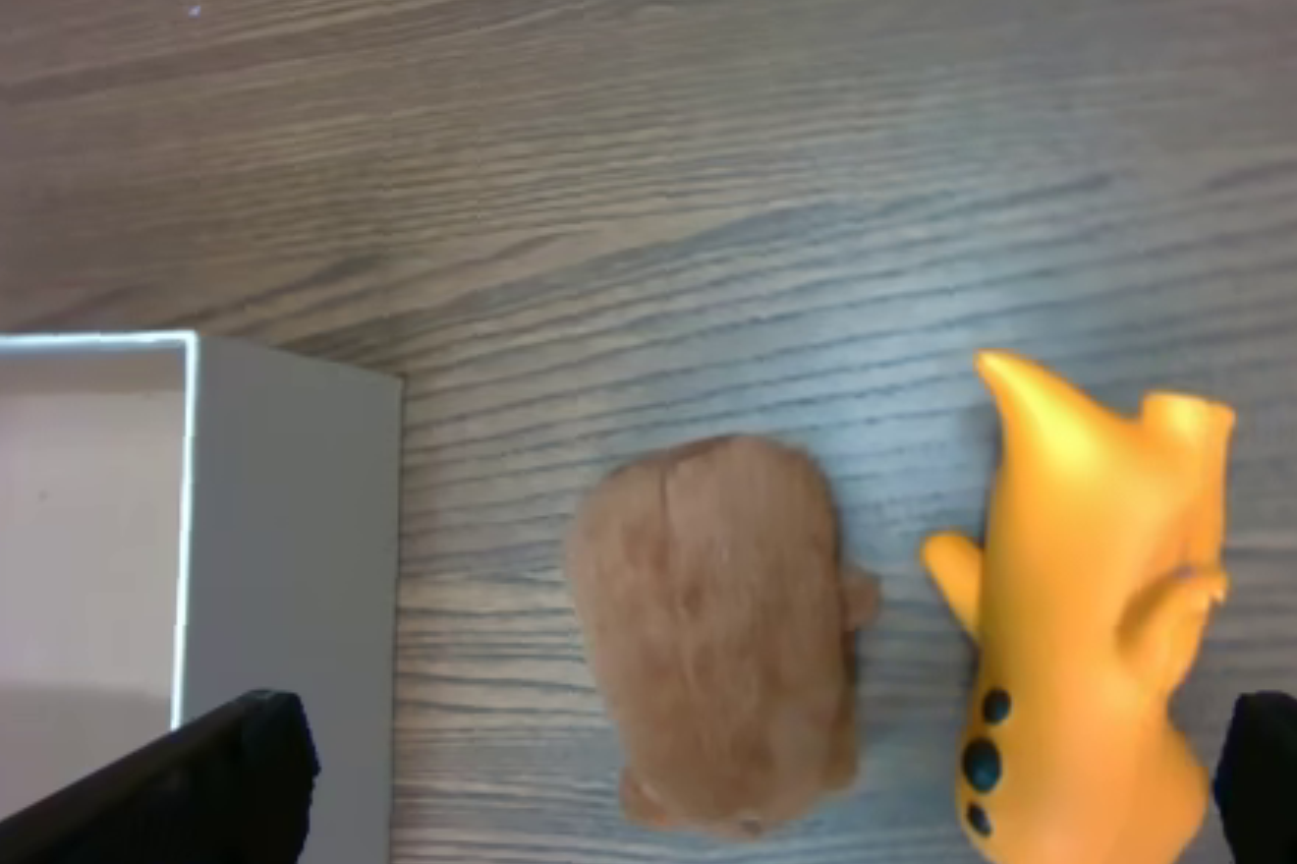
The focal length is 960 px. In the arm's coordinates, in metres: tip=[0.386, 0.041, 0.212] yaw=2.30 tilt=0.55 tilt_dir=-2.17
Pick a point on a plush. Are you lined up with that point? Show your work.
Plush: pixel (723, 605)
Spot straight below the gripper: (850, 579)
Error right in the picture ≈ -0.027 m
Error up in the picture ≈ -0.002 m
Picture right, in the arm's axes = (cos(yaw), sin(yaw)) = (cos(2.30), sin(2.30)) = (-0.666, 0.746)
Picture up, in the arm's axes = (-sin(yaw), cos(yaw)) = (-0.746, -0.666)
Move = error right * picture right + error up * picture up = -0.027 * (-0.666, 0.746) + (-0.002) * (-0.746, -0.666) = (0.019, -0.019) m
Target = tip + move = (0.386, 0.041) + (0.019, -0.019) = (0.405, 0.022) m
Distance to move = sqrt(0.019^2 + (-0.019)^2) = 0.027 m
Lined up (within 0.02 m)? 0.027 >= 0.02, so no
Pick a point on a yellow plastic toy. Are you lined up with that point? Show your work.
Yellow plastic toy: pixel (1086, 594)
Spot straight below the gripper: (850, 579)
Error right in the picture ≈ 0.062 m
Error up in the picture ≈ 0.001 m
Picture right, in the arm's axes = (cos(yaw), sin(yaw)) = (cos(2.30), sin(2.30)) = (-0.666, 0.746)
Picture up, in the arm's axes = (-sin(yaw), cos(yaw)) = (-0.746, -0.666)
Move = error right * picture right + error up * picture up = 0.062 * (-0.666, 0.746) + 0.001 * (-0.746, -0.666) = (-0.042, 0.046) m
Target = tip + move = (0.386, 0.041) + (-0.042, 0.046) = (0.344, 0.087) m
Distance to move = sqrt((-0.042)^2 + 0.046^2) = 0.062 m
Lined up (within 0.02 m)? 0.062 >= 0.02, so no
